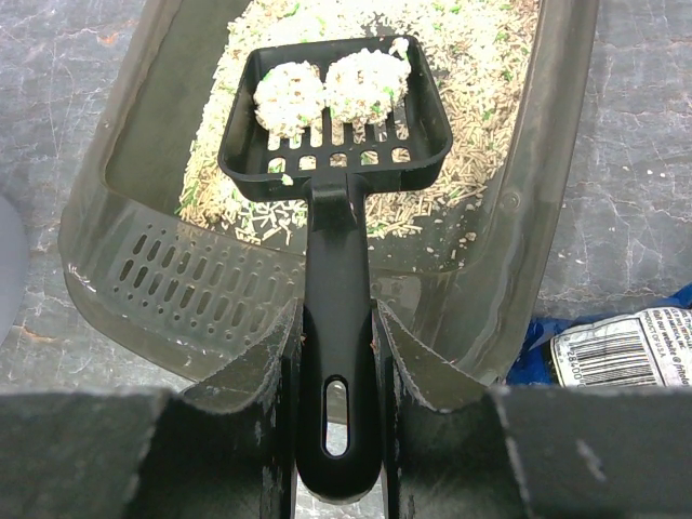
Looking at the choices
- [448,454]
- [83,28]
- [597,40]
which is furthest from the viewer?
[83,28]

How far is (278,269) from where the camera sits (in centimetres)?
21.1

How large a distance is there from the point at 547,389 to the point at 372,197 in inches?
9.99

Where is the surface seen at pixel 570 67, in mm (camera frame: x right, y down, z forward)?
(110, -94, 203)

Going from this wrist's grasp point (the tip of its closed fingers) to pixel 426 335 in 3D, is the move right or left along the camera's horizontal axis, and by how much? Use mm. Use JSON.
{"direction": "right", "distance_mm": 37}

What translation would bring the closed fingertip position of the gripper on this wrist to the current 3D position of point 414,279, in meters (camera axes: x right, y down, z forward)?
(0.035, -0.009, 0.047)

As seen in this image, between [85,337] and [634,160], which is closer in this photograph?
[634,160]

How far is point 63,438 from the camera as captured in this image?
32 millimetres

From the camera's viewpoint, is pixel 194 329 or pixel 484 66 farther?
pixel 484 66

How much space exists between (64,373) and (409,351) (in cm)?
29.3

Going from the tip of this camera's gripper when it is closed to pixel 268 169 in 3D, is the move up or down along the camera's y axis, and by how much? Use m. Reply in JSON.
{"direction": "up", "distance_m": 0.063}

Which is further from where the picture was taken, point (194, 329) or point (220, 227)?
point (220, 227)

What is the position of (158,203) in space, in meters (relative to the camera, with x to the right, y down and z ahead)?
(-0.129, -0.039, 0.292)

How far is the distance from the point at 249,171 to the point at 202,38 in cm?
17.2

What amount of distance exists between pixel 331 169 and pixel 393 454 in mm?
112

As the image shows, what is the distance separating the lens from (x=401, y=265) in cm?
26.8

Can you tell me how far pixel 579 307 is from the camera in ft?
0.81

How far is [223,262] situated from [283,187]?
6.6 centimetres

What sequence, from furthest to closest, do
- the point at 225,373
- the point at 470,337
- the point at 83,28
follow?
1. the point at 83,28
2. the point at 470,337
3. the point at 225,373

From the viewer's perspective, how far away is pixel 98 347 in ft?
0.97

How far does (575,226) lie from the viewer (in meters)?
0.26

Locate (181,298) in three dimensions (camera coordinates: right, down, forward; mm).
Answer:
(-82, 20, 213)

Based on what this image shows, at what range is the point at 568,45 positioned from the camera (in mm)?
202

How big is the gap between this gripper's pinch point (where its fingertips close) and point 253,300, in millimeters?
72

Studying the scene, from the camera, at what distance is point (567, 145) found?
0.656ft

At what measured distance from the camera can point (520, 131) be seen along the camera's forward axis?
19.2 centimetres

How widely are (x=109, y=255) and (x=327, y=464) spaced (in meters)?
0.18
